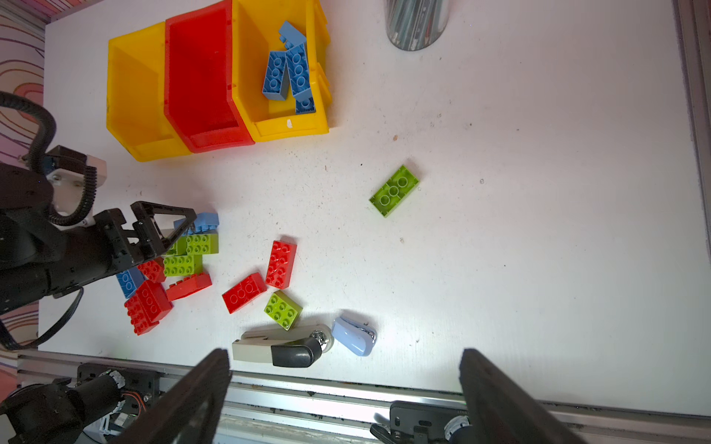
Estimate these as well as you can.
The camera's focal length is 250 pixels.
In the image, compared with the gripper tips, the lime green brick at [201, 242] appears higher.
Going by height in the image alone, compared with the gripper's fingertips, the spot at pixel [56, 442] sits lower.
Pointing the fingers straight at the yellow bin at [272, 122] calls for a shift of 9.7 cm left and 4.4 cm up.
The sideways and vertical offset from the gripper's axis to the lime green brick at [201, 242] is 23.1 cm left and 13.0 cm down.
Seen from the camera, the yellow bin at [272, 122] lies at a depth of 35.9 cm.
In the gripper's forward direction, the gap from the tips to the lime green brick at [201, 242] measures 29.5 cm.
